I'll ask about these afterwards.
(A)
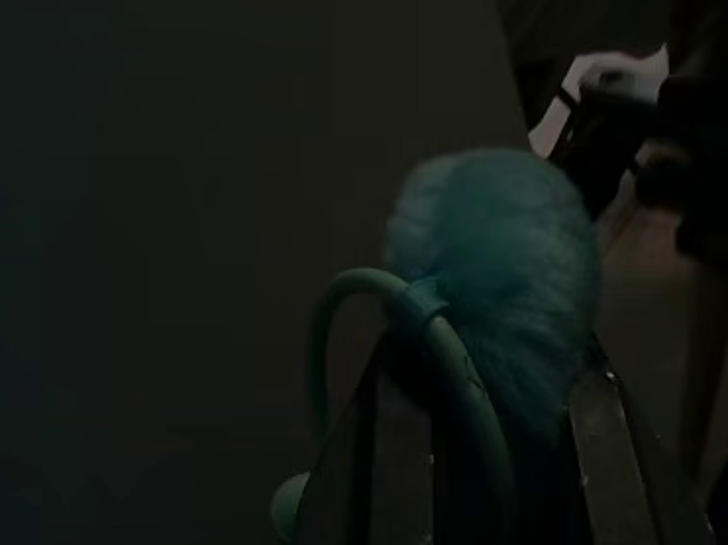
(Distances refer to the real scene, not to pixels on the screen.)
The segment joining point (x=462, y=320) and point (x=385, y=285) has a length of 0.01 m.
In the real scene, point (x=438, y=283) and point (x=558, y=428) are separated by 0.02 m, point to point.
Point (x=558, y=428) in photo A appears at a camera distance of 0.08 m.
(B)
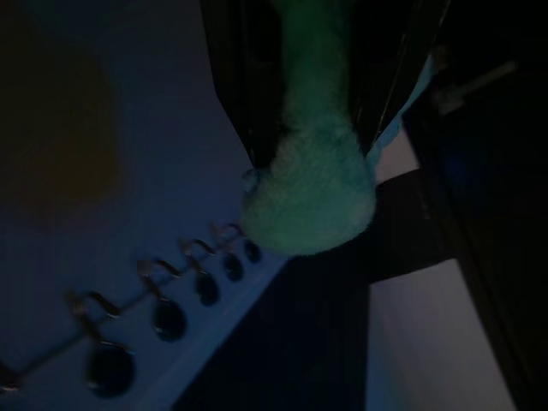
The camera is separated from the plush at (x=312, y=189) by 0.08 m.
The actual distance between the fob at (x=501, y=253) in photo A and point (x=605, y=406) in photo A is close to 0.02 m.
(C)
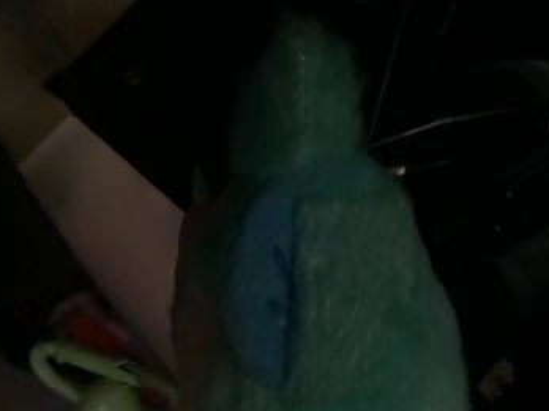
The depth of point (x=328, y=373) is 0.07 m.
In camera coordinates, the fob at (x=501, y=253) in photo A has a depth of 0.09 m.
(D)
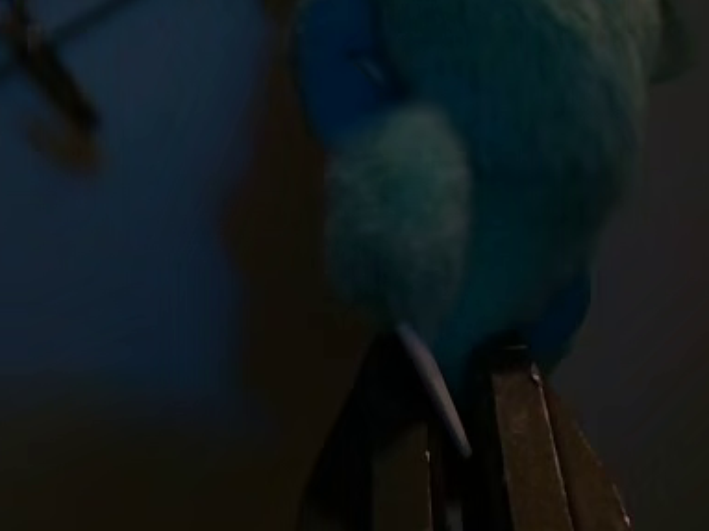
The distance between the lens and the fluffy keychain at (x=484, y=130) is 0.09 m.
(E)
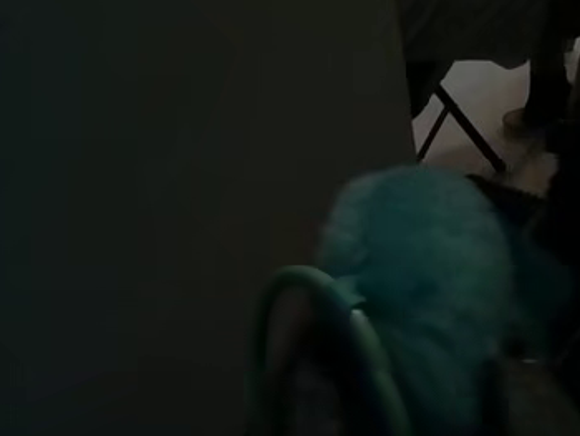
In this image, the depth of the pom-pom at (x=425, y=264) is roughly 0.09 m.
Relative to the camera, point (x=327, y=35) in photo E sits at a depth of 0.40 m.
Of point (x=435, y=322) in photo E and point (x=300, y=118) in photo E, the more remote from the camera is point (x=300, y=118) in photo E.
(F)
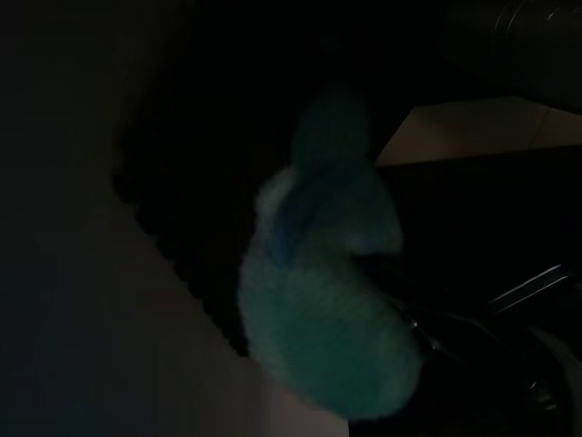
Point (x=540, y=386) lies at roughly 0.12 m from the camera.
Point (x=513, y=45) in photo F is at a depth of 0.32 m.
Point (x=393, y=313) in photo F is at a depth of 0.11 m.
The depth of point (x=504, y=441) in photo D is 0.08 m.
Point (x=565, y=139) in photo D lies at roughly 0.09 m from the camera.
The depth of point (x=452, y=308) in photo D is 0.09 m.
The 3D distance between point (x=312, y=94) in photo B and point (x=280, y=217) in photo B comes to 0.03 m.
